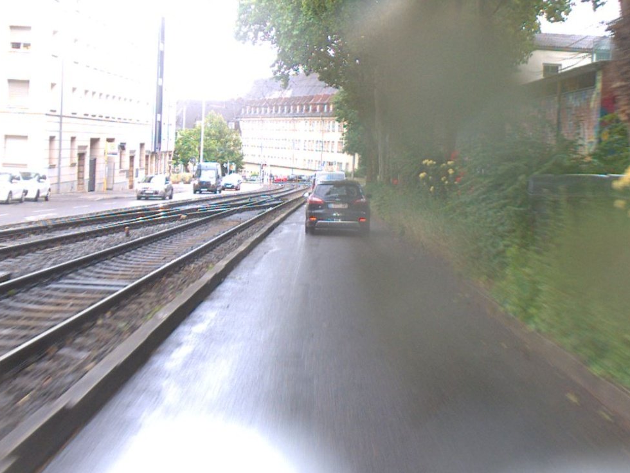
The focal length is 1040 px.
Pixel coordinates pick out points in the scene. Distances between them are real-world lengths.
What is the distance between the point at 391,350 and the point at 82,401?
3.80 metres

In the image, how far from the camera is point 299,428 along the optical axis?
738 centimetres

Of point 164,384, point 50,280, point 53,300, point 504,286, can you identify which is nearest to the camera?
point 164,384

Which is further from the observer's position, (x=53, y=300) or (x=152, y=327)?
(x=53, y=300)

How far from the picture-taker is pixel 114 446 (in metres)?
6.83

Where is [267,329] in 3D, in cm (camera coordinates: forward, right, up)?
(1174, -53, -99)

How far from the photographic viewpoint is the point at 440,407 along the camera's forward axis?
801cm

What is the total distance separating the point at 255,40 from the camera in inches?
3007

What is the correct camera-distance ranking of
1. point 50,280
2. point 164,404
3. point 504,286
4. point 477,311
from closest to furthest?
point 164,404 < point 504,286 < point 477,311 < point 50,280

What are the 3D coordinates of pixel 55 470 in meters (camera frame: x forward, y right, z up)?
(5.94, -1.45, -1.25)

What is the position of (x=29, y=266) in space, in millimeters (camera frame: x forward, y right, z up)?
(17898, -4879, -478)

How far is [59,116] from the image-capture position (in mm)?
60872

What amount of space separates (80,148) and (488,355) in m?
59.9

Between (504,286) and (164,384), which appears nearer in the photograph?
(164,384)

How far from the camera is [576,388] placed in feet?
27.3

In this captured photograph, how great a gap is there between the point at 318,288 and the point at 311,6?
34273mm

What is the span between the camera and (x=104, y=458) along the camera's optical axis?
6.54 m

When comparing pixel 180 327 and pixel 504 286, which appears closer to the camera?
pixel 180 327

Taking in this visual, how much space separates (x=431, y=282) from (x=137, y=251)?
7324 mm

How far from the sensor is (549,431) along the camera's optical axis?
729 cm

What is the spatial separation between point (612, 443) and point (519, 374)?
241cm

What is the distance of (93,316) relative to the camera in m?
12.9

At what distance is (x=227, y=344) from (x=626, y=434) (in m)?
4.64
